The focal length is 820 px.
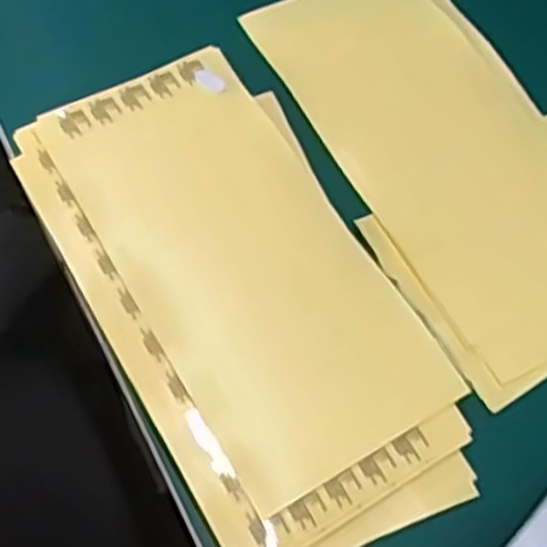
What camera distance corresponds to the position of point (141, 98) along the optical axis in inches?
16.12

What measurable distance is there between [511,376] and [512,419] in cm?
1.9

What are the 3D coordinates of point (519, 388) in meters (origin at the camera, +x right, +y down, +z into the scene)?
(0.106, 0.049, 0.369)

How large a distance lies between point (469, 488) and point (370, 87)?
0.199 meters

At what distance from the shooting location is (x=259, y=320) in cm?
36.8

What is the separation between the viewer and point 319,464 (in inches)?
13.40

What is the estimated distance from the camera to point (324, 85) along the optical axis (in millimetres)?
421

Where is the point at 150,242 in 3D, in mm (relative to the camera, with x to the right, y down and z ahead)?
(-57, -15, 378)

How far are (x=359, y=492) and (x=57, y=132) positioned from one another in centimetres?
21.9

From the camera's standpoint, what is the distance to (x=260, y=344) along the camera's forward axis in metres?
0.363

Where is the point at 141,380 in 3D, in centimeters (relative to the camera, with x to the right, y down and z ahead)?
(-5.6, 4.5, 34.7)

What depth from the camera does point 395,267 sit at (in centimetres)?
39.0

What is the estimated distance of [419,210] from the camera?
40.4cm

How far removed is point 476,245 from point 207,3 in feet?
1.228

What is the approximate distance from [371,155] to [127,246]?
129 millimetres

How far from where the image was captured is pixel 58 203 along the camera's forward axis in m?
0.378

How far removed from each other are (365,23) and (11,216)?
50.1cm

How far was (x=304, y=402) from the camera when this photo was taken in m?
0.353
